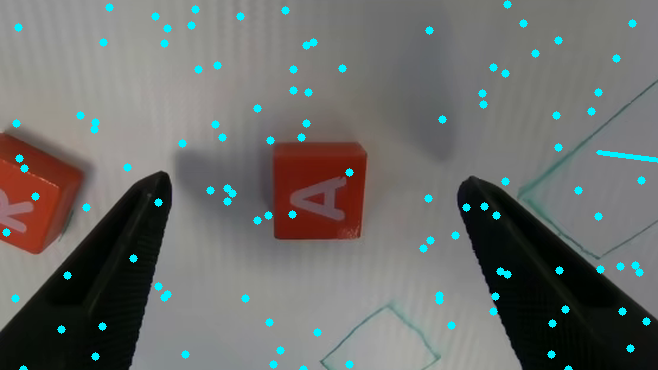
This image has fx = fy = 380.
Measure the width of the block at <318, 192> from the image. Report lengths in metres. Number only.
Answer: 0.028
